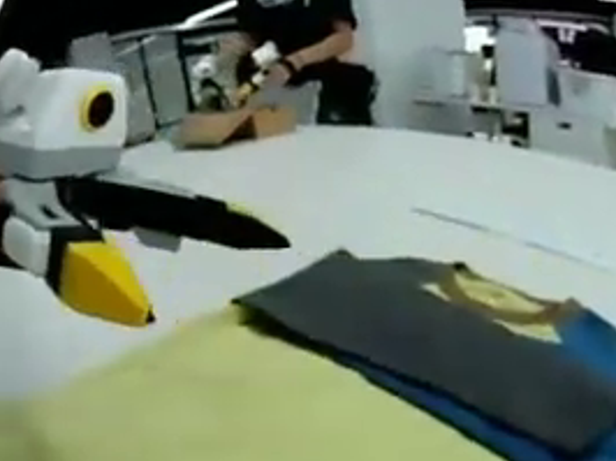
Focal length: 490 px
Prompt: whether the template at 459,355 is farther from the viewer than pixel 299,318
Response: No.

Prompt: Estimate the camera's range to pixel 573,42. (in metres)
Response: 4.140 m.

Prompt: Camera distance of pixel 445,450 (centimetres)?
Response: 24.5 cm.

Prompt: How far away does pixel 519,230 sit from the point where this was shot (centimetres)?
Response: 56.1 cm.

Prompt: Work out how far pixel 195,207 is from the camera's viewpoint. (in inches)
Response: 11.3 in.

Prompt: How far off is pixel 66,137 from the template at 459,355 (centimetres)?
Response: 28.4 cm.

